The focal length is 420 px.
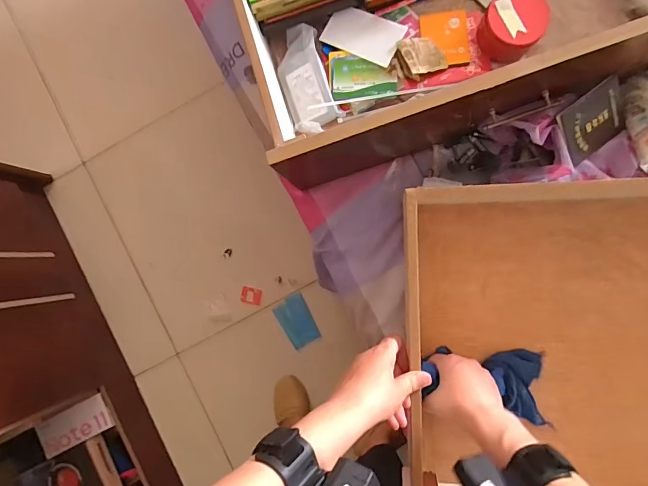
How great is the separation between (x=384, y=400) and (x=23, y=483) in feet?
3.59

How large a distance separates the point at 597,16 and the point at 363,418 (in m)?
0.58

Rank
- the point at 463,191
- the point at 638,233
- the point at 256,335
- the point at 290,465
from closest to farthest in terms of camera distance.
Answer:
the point at 290,465 → the point at 463,191 → the point at 638,233 → the point at 256,335

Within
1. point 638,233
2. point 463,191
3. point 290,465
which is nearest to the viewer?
point 290,465

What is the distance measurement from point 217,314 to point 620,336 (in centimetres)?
91.0

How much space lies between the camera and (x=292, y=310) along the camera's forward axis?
1.11 metres

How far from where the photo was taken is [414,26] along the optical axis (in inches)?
22.35

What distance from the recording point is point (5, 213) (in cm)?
105.5

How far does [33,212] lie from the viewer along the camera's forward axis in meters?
1.12

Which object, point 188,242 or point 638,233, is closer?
point 638,233

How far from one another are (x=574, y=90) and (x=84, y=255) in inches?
46.89

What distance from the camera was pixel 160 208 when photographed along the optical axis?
117.0 centimetres

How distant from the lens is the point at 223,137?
3.843 ft

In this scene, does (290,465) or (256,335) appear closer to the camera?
(290,465)

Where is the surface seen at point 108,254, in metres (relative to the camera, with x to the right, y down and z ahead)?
(-0.598, 0.032, 1.155)

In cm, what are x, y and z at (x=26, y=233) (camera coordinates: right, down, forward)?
(-78.0, -2.4, 108.9)

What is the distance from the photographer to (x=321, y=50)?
1.867ft

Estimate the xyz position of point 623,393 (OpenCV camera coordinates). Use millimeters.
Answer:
(385, 193, 534)

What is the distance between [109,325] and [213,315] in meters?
0.29

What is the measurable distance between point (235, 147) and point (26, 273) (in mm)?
607

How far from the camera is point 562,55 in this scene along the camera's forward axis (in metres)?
0.41

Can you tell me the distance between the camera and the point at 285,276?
3.673 feet
